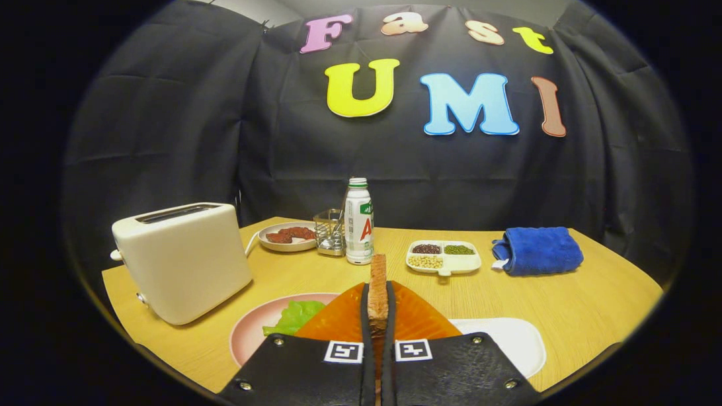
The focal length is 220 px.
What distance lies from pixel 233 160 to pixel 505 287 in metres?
1.11

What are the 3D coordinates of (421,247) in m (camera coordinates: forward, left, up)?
(0.485, -0.141, -0.121)

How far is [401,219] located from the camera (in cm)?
72.9

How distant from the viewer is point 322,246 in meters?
0.49

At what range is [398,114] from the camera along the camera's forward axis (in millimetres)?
688

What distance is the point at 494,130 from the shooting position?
592 mm

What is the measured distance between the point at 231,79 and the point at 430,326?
117.8 cm

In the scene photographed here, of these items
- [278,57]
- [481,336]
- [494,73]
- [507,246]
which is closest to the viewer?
[481,336]

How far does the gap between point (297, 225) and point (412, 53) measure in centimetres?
84.1

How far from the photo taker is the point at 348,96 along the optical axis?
0.73 m

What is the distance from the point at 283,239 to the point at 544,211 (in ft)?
2.84

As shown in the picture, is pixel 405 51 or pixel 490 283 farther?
pixel 405 51

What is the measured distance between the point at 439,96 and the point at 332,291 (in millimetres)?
738

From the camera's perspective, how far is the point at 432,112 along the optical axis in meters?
0.65

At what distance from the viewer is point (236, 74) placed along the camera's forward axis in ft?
2.42

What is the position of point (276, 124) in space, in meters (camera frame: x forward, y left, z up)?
(0.818, 0.366, 0.377)

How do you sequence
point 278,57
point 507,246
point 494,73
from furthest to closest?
point 278,57, point 494,73, point 507,246

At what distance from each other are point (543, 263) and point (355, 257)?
0.39 m

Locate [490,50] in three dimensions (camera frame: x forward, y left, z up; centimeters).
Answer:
(52.8, -49.9, 70.5)

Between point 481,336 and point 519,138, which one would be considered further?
point 519,138

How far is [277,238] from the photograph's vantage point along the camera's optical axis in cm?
53.8

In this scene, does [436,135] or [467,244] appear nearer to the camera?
[467,244]

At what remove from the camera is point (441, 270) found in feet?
1.20
